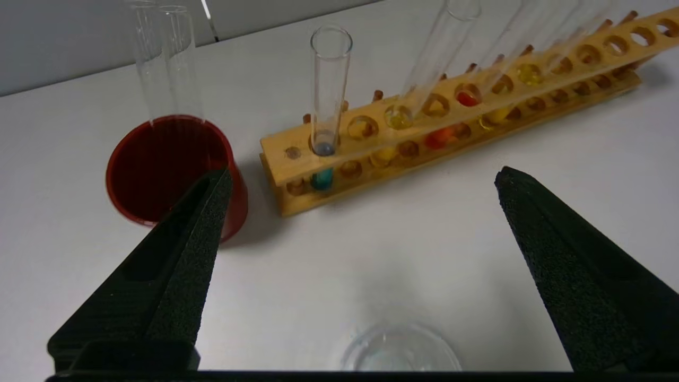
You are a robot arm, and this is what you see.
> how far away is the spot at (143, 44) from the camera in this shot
345 millimeters
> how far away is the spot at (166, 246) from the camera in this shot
85 millimeters
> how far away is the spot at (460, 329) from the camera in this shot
282 millimeters
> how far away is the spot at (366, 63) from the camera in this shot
379 millimeters
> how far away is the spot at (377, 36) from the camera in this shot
395 millimeters
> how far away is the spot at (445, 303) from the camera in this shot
290 millimeters
